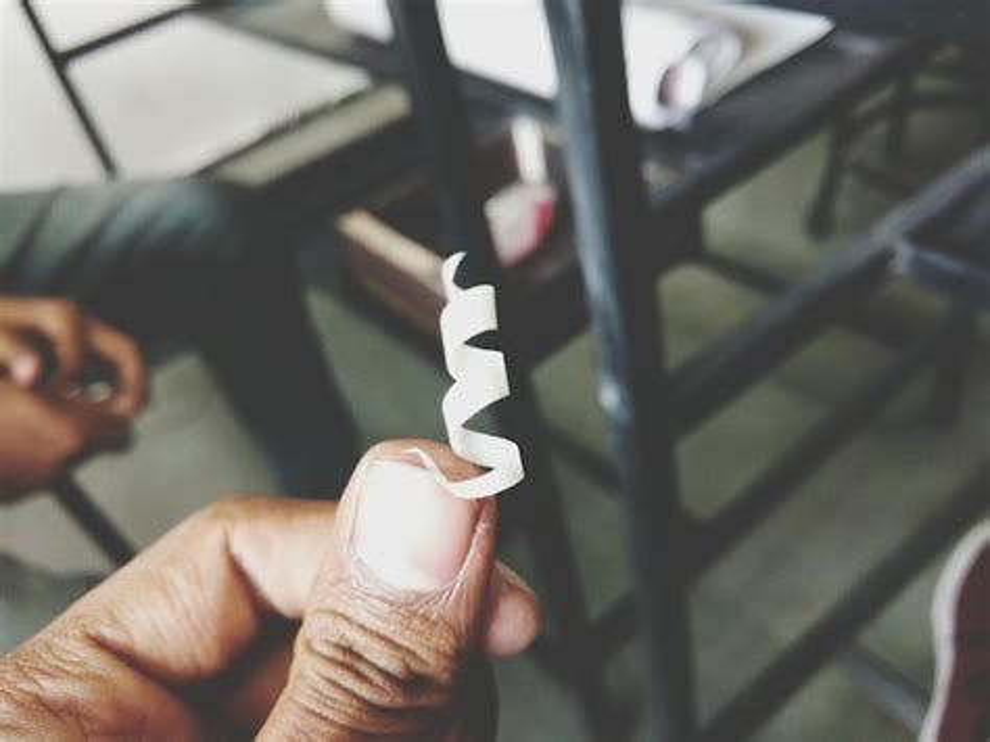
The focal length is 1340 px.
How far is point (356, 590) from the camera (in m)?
0.162
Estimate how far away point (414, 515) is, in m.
0.158
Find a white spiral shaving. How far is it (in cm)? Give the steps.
Location: (473, 389)
Endpoints: (460, 253), (485, 496)
Size in the image = √((485 − 460)² + (496 − 253)²) = 244 px
True size ≈ 2.7 cm
Distance from the camera = focal length × true size / size in the image = 1340 × 2.7 / 244 = 14.8 cm
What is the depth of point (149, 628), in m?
0.180
